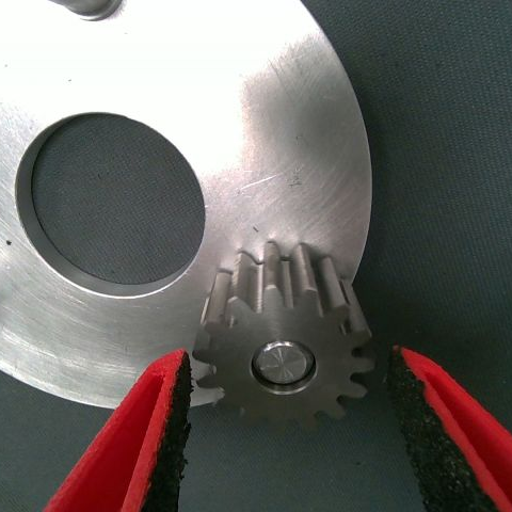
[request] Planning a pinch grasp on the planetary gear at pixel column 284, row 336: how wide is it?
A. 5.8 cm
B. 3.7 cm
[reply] B
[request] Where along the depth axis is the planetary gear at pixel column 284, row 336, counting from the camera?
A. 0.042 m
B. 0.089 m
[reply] B
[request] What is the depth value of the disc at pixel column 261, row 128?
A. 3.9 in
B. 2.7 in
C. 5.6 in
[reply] A
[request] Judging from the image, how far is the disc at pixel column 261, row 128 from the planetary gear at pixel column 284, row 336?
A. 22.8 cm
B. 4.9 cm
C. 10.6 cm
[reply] B
